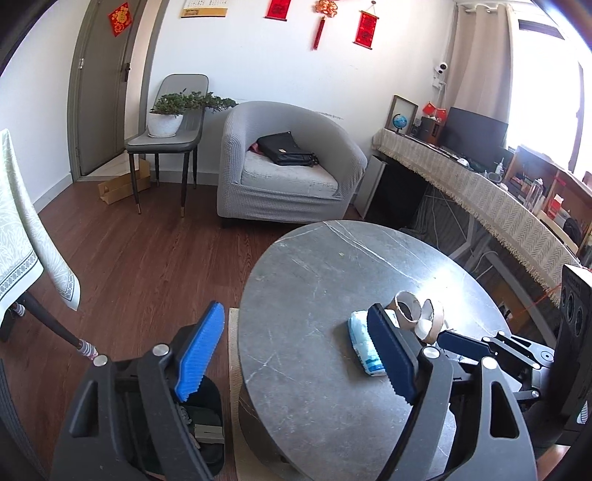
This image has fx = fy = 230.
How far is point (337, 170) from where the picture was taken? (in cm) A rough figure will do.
~113 cm.
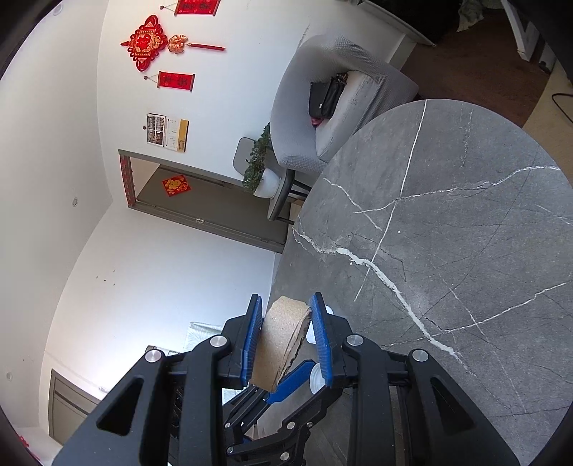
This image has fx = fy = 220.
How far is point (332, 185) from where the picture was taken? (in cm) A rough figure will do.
~30 cm.
